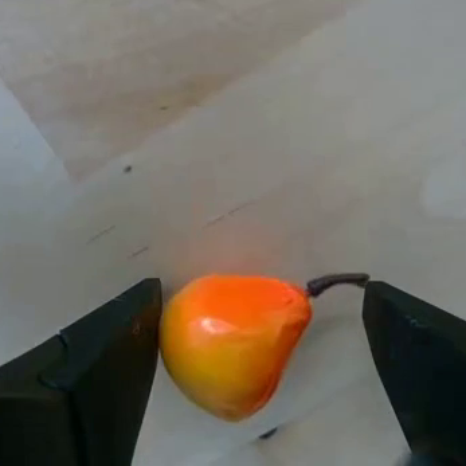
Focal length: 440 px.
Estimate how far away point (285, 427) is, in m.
0.124
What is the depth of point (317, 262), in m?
0.109
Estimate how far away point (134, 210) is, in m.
0.102
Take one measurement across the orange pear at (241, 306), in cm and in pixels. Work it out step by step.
Physical span ≈ 2.5 cm
Endpoints: (205, 276), (293, 349)
Apparent span = √((293 − 205)² + (349 − 276)²) = 114 px
